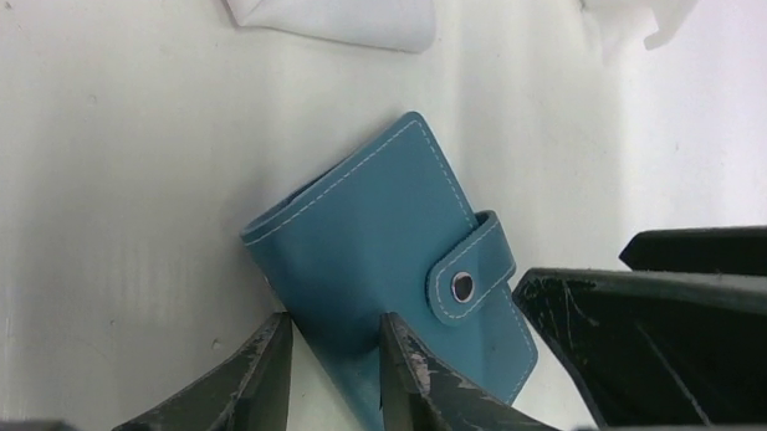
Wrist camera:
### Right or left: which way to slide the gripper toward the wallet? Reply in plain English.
With the gripper as reference, the wallet sits to the right.

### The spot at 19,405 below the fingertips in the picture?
Yes.

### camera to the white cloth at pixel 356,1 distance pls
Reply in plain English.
The range from the camera to the white cloth at pixel 356,1 is 16.6 cm.

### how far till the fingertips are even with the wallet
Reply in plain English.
In the gripper's forward direction, the gap from the tips to the wallet measures 1.9 cm.

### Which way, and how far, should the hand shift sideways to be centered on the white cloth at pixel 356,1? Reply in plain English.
The TCP must translate sideways to align with the white cloth at pixel 356,1, by 0.7 cm right.

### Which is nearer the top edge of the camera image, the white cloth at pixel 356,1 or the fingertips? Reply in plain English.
The white cloth at pixel 356,1 is closer to the top edge than the fingertips.

